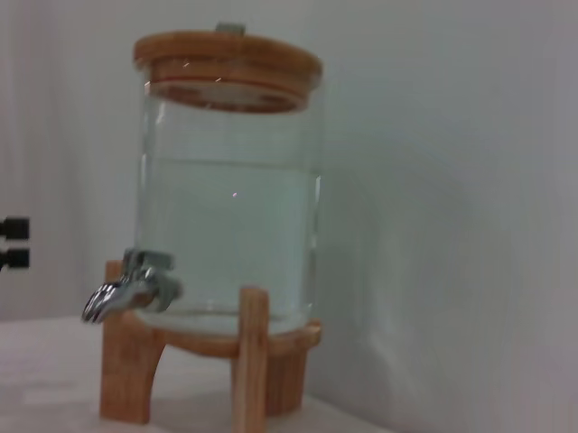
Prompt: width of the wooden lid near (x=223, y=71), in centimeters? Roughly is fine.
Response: I'd say 5 centimeters.

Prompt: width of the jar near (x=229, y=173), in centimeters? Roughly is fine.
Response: I'd say 14 centimeters.

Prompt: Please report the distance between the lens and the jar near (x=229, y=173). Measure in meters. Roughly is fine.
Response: I'd say 0.40 meters.

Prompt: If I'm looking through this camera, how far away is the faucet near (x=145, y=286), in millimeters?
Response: 398 millimeters, roughly.

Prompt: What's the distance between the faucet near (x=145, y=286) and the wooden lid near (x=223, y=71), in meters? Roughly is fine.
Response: It's about 0.17 meters.

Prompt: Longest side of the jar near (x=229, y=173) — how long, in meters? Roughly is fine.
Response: It's 0.22 meters long.

